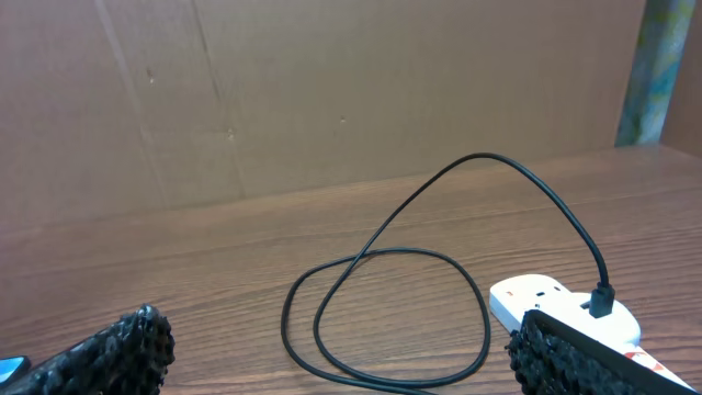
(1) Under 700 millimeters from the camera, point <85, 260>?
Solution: Yes
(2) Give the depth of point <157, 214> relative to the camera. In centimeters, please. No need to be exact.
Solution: Somewhere near 63 centimeters.
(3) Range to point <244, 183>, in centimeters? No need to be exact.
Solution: It's 64 centimeters away.
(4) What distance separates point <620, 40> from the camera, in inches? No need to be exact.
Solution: It's about 22 inches away.
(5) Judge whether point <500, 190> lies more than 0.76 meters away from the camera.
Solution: No
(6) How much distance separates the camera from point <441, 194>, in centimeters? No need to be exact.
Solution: About 55 centimeters.
